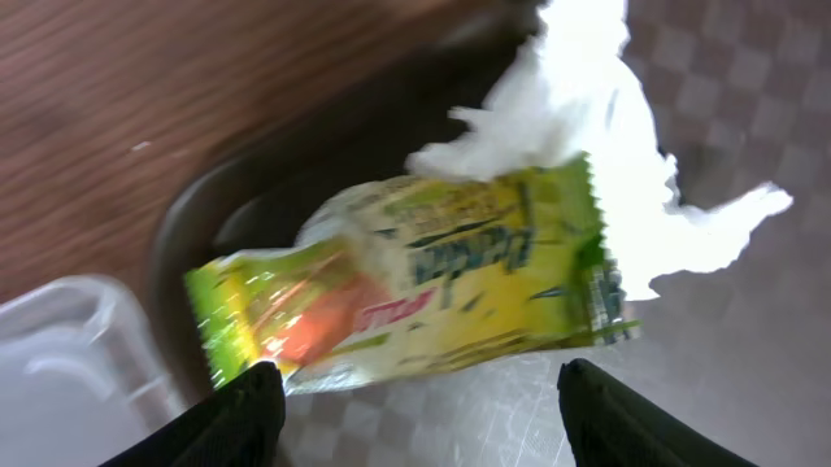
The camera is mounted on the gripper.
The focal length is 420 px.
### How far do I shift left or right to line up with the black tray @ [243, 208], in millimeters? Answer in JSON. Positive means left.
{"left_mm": 58}

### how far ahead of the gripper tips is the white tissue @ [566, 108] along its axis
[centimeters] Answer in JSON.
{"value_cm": 3.3}

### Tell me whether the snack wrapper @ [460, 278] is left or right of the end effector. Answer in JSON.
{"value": "right"}

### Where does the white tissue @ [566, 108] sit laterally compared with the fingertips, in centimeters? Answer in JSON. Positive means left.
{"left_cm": -3.6}

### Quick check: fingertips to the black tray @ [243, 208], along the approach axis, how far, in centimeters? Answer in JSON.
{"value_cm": 5.9}

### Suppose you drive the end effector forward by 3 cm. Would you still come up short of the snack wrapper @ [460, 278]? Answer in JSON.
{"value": false}

